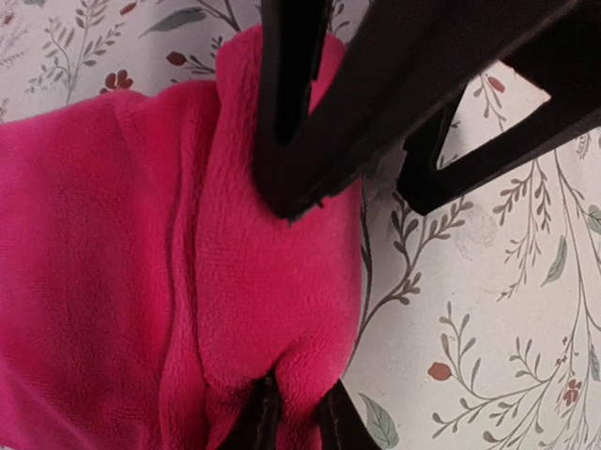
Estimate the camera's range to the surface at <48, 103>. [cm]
11.3 centimeters or so.

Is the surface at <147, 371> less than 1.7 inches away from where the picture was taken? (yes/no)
no

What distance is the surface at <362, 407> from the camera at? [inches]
It's 4.2 inches away.

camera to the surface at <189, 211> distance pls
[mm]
The depth is 92 millimeters.

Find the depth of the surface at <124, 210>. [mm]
95 millimeters from the camera.

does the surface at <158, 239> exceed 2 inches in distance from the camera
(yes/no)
yes

